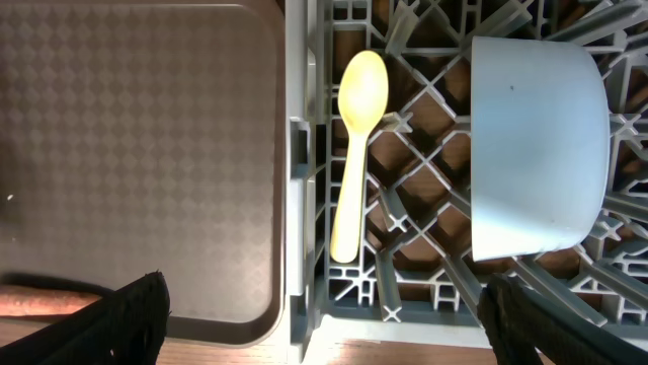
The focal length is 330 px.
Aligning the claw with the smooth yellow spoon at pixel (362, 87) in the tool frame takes 2.6 centimeters to the right and 3.8 centimeters up.
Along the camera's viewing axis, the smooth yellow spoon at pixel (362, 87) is 21.2 centimeters out.
